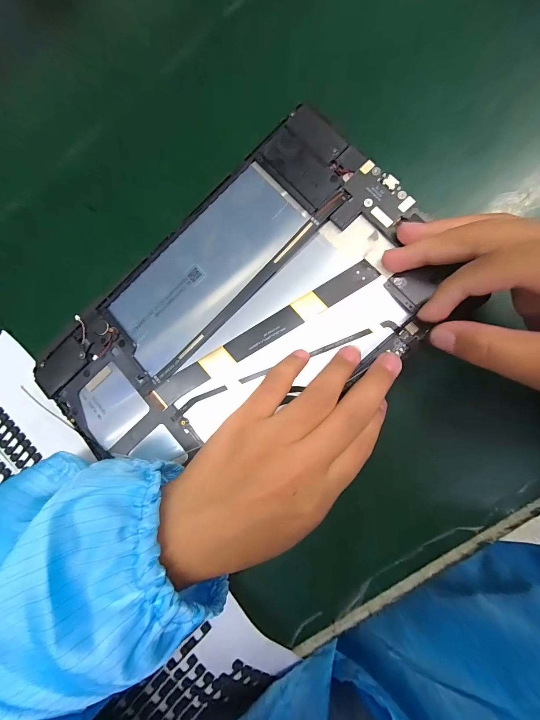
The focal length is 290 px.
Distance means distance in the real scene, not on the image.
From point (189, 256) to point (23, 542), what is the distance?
0.534 feet

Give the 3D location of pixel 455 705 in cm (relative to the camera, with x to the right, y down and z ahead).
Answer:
(8.9, 16.5, 13.9)

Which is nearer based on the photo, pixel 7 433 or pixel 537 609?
pixel 537 609

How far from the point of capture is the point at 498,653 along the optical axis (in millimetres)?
159

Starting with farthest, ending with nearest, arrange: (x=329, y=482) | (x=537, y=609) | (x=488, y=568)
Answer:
(x=488, y=568)
(x=537, y=609)
(x=329, y=482)

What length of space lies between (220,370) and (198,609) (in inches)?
4.55

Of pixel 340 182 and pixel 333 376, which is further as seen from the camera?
pixel 340 182

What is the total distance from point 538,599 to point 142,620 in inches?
8.71

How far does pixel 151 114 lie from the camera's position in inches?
19.00

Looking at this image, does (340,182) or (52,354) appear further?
(52,354)

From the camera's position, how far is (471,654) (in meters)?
0.165

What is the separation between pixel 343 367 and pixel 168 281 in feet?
0.399

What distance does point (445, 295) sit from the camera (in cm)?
13.4

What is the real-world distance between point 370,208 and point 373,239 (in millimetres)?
17

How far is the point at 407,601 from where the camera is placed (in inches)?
8.23

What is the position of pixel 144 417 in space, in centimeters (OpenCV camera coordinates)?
(-7.9, 3.6, 18.2)

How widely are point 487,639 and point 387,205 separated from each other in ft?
0.830

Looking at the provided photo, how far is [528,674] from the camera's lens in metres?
0.146

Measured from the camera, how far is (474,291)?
127 mm

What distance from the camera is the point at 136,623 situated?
0.122 m

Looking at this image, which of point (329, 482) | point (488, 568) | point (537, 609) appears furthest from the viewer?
point (488, 568)

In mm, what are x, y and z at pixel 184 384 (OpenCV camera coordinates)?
(-53, 15, 180)

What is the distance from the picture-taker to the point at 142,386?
0.181 meters
